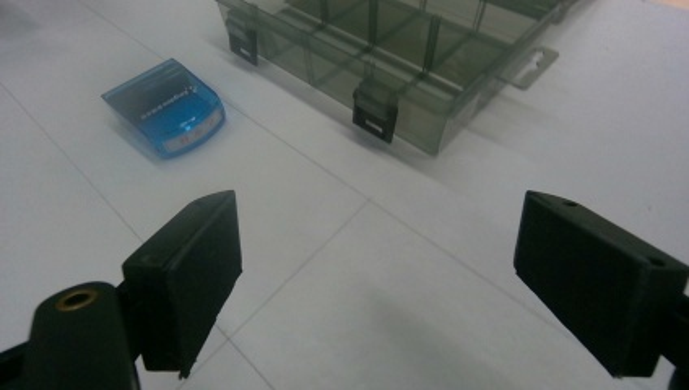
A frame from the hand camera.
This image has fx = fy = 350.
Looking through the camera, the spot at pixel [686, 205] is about 18.1 cm away.
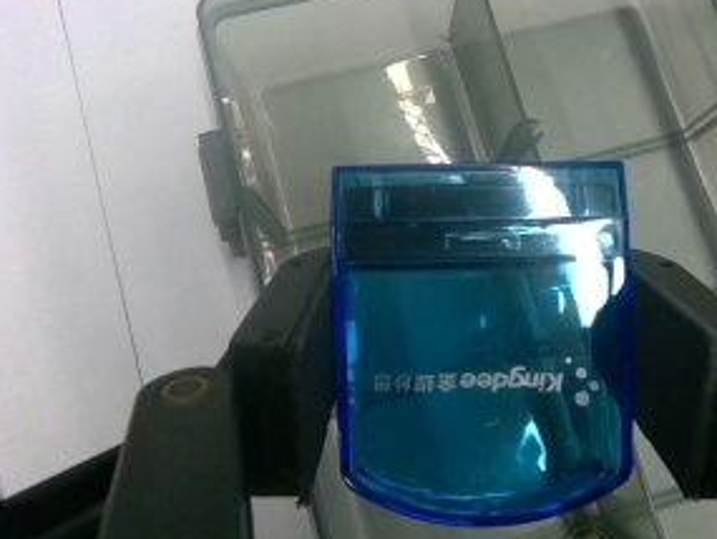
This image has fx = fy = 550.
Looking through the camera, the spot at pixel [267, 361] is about 7.1 cm away.
